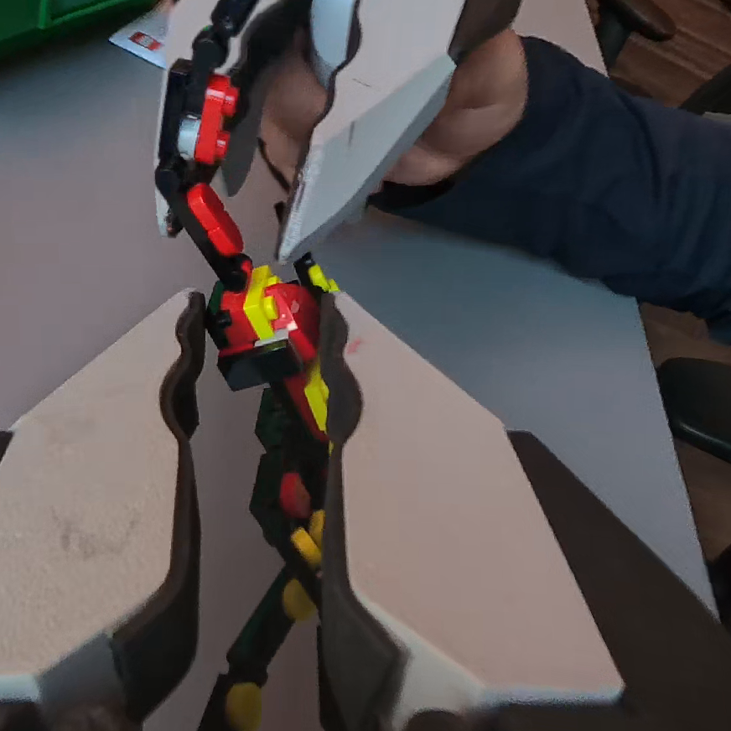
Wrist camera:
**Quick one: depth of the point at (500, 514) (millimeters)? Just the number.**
85

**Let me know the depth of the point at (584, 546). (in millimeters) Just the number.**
82

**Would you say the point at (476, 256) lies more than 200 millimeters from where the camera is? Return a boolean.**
True

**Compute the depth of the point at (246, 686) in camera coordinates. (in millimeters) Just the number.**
125

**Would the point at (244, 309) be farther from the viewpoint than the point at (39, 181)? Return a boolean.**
False

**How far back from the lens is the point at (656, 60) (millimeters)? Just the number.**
3536

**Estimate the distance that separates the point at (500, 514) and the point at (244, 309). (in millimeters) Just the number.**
72

